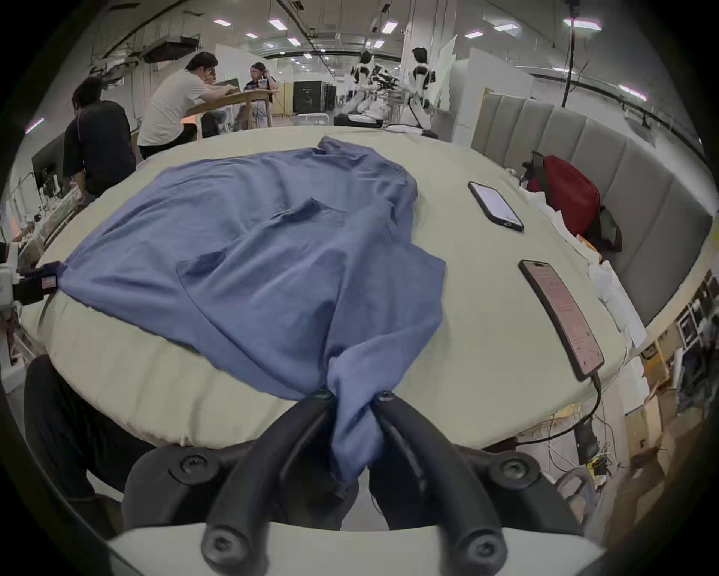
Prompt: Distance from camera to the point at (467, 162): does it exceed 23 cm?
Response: yes

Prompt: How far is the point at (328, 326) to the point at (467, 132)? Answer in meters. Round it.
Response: 3.29 m

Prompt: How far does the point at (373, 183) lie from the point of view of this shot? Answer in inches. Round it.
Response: 11 in

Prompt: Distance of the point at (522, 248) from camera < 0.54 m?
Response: yes

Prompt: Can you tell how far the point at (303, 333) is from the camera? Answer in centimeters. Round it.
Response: 12 cm

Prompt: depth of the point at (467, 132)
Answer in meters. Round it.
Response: 2.15 m

